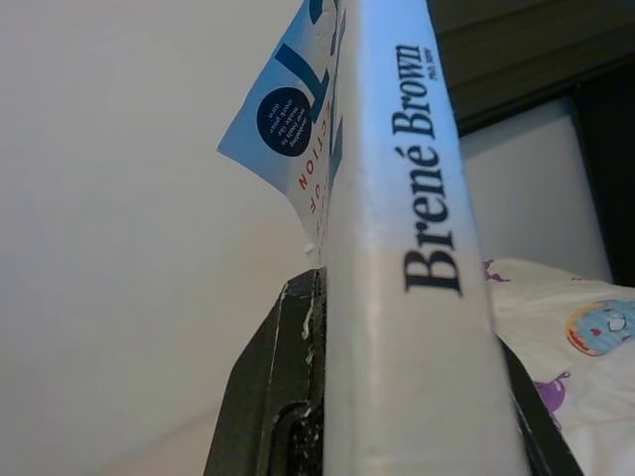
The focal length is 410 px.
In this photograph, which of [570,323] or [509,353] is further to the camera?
[570,323]

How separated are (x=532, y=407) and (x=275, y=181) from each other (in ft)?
0.42

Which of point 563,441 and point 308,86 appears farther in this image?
point 308,86

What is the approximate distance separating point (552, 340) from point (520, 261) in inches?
12.65

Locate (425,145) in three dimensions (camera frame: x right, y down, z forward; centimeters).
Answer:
(1.7, -1.5, 6.4)

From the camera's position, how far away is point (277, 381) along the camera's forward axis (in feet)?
0.21

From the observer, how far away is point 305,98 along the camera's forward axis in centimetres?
14.8

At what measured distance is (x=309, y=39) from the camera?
137mm

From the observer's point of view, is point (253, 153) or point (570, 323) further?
point (570, 323)

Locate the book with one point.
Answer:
[396, 248]

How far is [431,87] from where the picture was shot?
0.222ft

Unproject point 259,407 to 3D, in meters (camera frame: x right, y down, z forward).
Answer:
(-0.009, 0.026, 0.061)

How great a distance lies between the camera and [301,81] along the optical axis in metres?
0.15

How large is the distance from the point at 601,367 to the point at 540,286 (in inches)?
11.42

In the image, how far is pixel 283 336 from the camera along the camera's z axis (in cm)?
7.0

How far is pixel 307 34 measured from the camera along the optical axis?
0.449 ft

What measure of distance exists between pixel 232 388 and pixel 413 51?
65 millimetres

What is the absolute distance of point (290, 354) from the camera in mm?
67
